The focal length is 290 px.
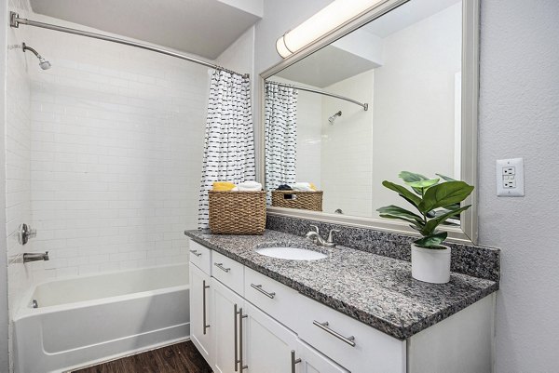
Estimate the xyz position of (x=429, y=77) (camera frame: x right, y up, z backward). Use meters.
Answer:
(0.61, 0.44, -1.17)

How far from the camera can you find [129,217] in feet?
8.74

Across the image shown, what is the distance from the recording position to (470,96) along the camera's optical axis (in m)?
1.01

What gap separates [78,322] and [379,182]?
78.6 inches

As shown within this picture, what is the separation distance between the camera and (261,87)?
7.20ft

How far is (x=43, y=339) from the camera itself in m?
1.71

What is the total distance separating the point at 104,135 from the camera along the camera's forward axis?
8.38 ft

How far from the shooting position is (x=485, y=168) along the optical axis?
0.98 m

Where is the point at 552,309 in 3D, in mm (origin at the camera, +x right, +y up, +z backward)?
(806, -363, -849)

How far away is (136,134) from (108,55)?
2.34 feet

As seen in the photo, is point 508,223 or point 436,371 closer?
point 436,371

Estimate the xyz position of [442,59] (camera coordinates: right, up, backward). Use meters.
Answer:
(0.63, 0.49, -1.11)

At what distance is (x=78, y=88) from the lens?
244 centimetres

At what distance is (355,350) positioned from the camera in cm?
75

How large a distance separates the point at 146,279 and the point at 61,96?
1743 mm

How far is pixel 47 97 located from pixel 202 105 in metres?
1.29

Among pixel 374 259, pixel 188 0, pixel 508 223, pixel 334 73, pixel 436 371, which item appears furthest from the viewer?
pixel 188 0

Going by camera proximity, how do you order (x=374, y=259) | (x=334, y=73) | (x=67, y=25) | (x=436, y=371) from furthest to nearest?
(x=67, y=25)
(x=334, y=73)
(x=374, y=259)
(x=436, y=371)

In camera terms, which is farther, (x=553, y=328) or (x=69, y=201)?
(x=69, y=201)

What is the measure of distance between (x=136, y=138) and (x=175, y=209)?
77cm

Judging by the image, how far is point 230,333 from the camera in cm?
139

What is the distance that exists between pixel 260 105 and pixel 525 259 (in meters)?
1.80
